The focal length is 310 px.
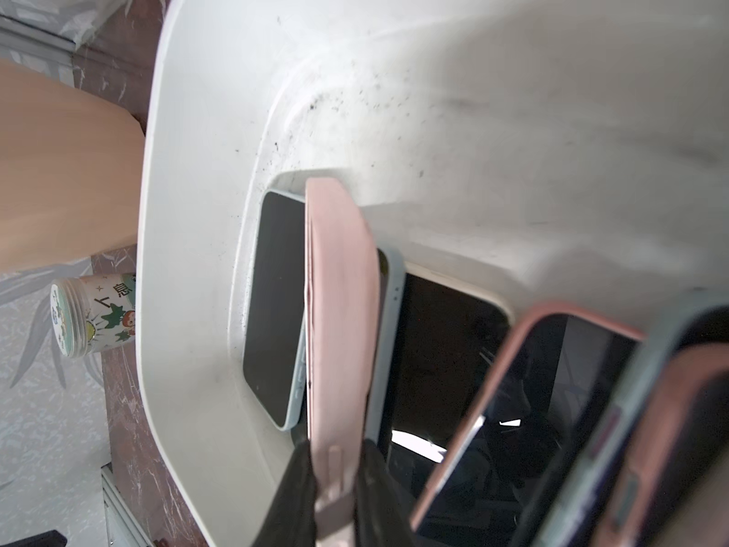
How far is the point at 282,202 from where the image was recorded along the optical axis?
197mm

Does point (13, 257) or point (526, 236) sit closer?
point (526, 236)

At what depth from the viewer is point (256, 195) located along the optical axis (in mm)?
221

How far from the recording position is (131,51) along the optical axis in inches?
12.69

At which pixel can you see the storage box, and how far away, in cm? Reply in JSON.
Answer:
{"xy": [199, 238], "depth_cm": 20.6}

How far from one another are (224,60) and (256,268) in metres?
0.122

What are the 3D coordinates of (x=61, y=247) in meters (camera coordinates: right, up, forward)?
(-0.296, 0.024, 0.270)

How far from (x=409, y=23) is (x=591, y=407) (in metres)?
0.150

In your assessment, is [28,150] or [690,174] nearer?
[690,174]

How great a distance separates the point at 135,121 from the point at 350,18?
31.5cm

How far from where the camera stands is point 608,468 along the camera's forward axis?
0.109 metres

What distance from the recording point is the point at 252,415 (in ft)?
0.781

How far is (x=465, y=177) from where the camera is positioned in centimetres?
15.2

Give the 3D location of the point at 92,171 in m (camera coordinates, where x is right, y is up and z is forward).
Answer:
(-0.256, 0.090, 0.263)

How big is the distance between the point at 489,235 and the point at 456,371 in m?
0.061

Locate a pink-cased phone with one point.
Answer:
(339, 308)

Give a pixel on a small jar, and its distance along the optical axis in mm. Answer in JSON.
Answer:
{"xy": [95, 317], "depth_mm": 298}

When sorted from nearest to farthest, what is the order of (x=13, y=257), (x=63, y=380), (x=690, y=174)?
(x=690, y=174) → (x=13, y=257) → (x=63, y=380)

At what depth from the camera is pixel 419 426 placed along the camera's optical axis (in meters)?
0.163

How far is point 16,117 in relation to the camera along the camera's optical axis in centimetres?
21.7
